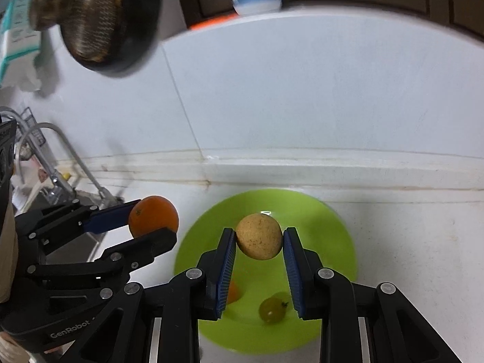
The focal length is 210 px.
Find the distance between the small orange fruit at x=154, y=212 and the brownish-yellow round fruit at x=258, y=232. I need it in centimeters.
Approximately 8.0 cm
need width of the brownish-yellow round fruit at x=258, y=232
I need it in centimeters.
Approximately 2.4 cm
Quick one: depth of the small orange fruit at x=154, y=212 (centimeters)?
Approximately 13.7 cm
